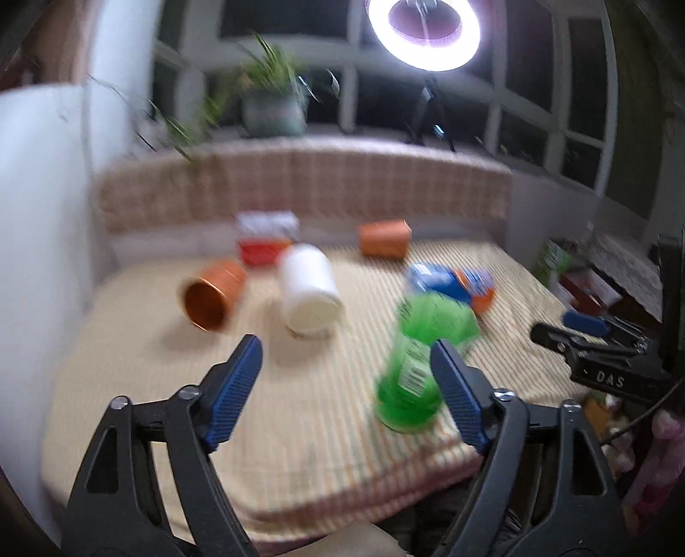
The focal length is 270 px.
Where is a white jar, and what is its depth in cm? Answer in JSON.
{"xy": [312, 304], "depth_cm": 27.7}
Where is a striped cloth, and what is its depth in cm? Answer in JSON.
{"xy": [310, 463], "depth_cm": 17.5}
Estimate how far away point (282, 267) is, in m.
0.329
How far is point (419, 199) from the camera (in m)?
0.507
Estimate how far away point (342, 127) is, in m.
1.063
